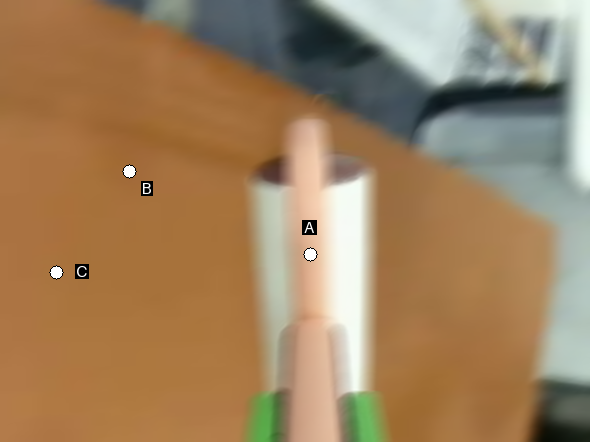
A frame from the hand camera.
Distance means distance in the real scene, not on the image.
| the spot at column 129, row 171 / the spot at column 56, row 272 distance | 99 mm |
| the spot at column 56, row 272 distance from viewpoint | 391 mm |
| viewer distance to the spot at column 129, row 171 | 433 mm |
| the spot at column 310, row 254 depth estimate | 152 mm |
